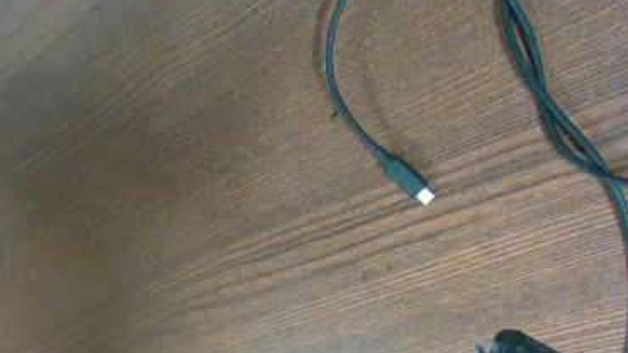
### Pick the farther one: the point at x=516, y=308 or the point at x=44, y=335. Tell me briefly.
the point at x=44, y=335

### Find the depth of the point at x=413, y=89. Roughly is fine. Tell me briefly.
Its depth is about 324 mm.

### Check: the point at x=364, y=38 nearer than 200 mm to camera?
No

